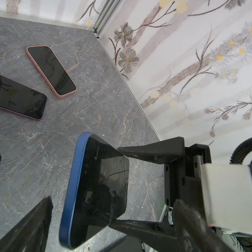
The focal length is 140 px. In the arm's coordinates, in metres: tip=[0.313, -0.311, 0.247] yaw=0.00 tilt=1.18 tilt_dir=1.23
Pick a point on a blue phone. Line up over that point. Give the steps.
Blue phone: at (94, 191)
Spot straight below the gripper: (95, 208)
Offset right in the picture ≈ -0.005 m
Offset up in the picture ≈ 0.009 m
Picture right, in the arm's axes = (cos(yaw), sin(yaw)) = (cos(0.00), sin(0.00)) = (1.000, 0.000)
Picture up, in the arm's axes = (-sin(yaw), cos(yaw)) = (0.000, 1.000)
Move = offset right × picture right + offset up × picture up = -0.005 × (1.000, 0.000) + 0.009 × (0.000, 1.000) = (-0.005, 0.009) m
New position = tip + move = (0.313, -0.311) + (-0.005, 0.009) = (0.308, -0.302) m
Length of the move = √((-0.005)² + 0.009²) = 0.010 m
Already lined up (within 0.02 m)? 0.010 < 0.02, so yes
